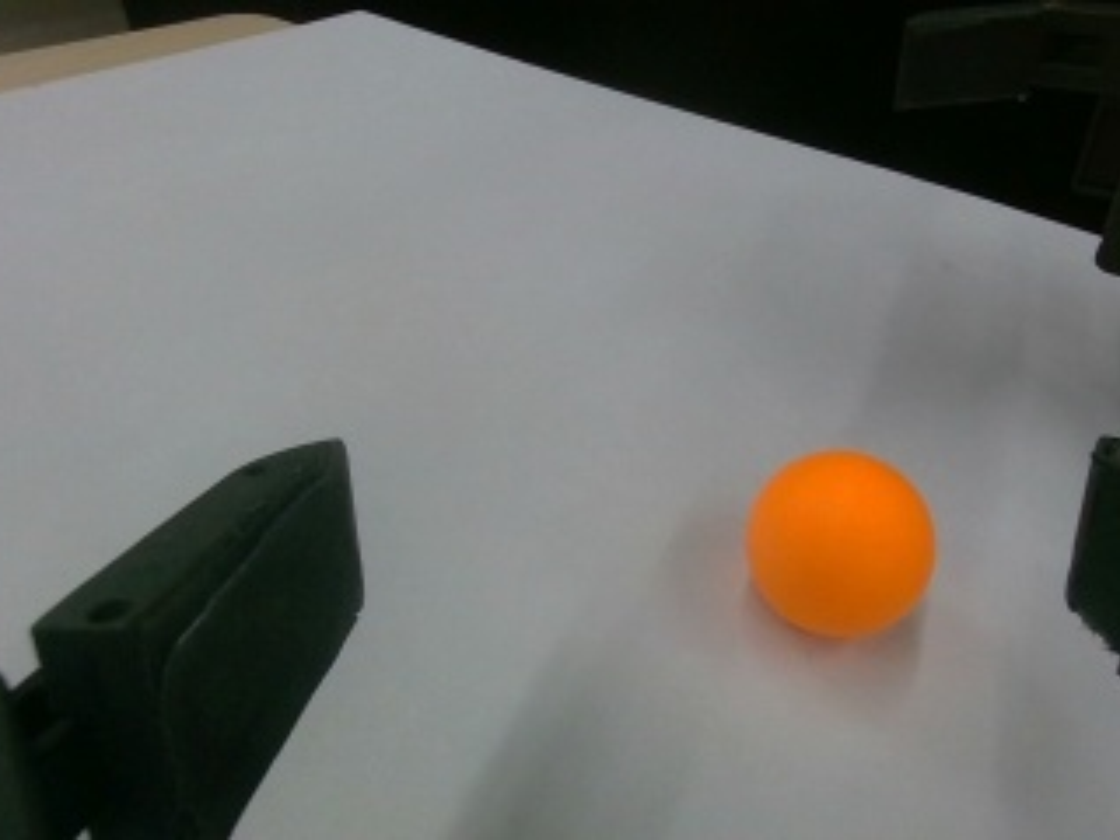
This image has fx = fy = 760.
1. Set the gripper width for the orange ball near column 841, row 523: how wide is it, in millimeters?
That'd be about 37 millimeters.
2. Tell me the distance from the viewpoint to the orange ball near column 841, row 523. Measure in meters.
0.15 meters from the camera.
